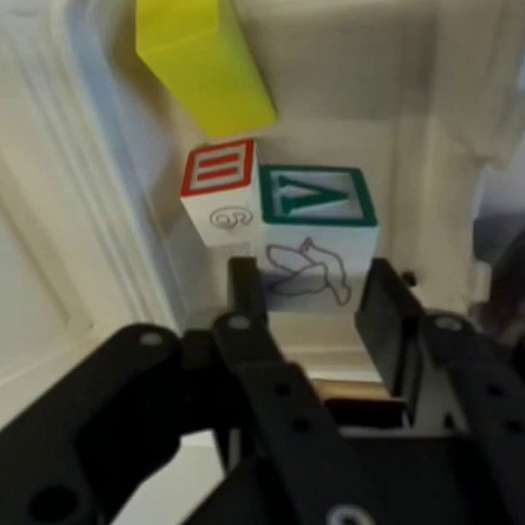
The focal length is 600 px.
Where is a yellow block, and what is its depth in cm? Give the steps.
Position in the image: (191, 48)
Opposite edges: (158, 78), (245, 42)
Size in the image = sqrt((245 - 158)^2 + (78 - 42)^2) = 94 px
Physical size: about 3.2 cm
Depth = focal length * physical size / size in the image = 600 * 3.2 / 94 = 20.4 cm
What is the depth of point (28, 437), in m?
0.091
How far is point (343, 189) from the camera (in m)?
0.168
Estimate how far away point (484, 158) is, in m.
0.206
